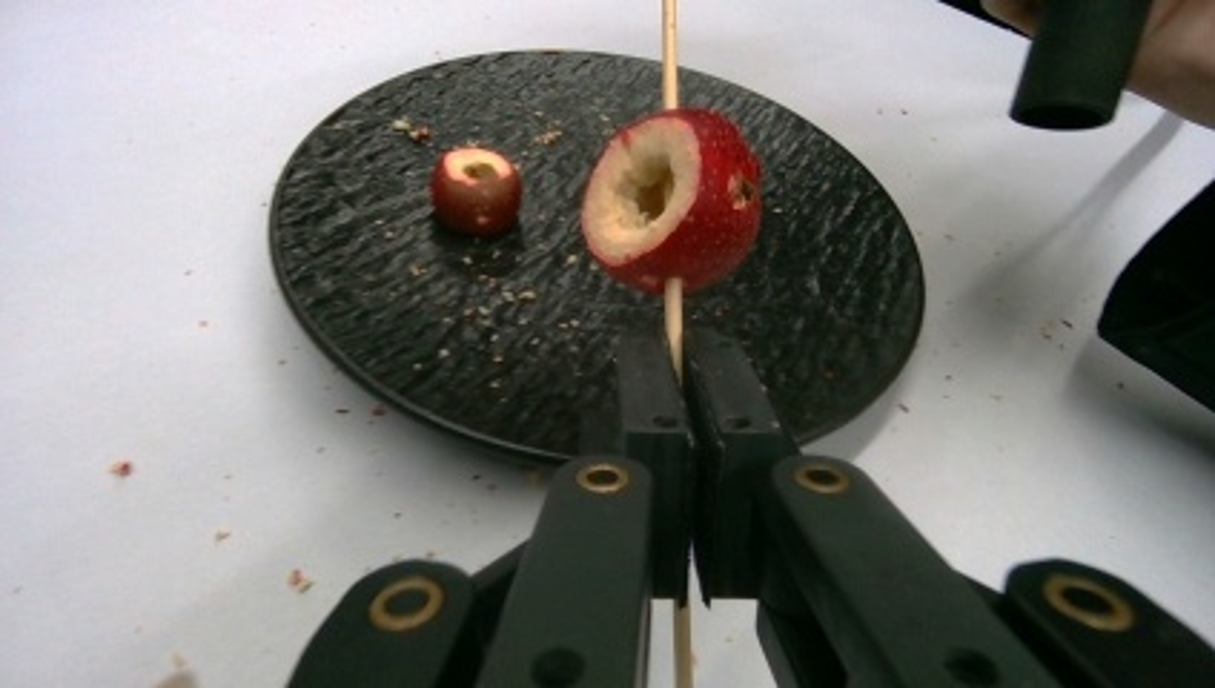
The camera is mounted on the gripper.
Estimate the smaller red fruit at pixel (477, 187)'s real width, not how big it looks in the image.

0.028 m

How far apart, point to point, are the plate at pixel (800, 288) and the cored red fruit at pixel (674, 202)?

0.129 m

